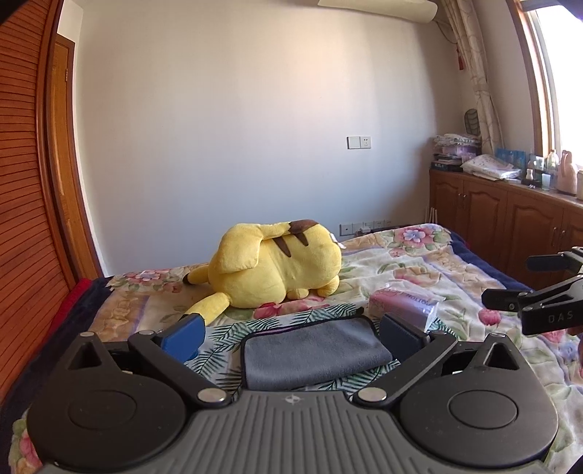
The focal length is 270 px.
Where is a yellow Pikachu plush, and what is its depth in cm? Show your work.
Position in the image: (259, 264)
Endpoints: (250, 223), (269, 302)
Size in pixels = √((269 − 250)² + (302 − 223)²) = 81 px
True size ≈ 22.2 cm
Distance = focal length × true size / size in pixels = 270 × 22.2 / 81 = 74.0 cm
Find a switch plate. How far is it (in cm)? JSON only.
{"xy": [353, 140], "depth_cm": 165.7}
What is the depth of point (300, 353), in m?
0.52
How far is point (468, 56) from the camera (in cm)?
122.2
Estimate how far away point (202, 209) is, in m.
1.66
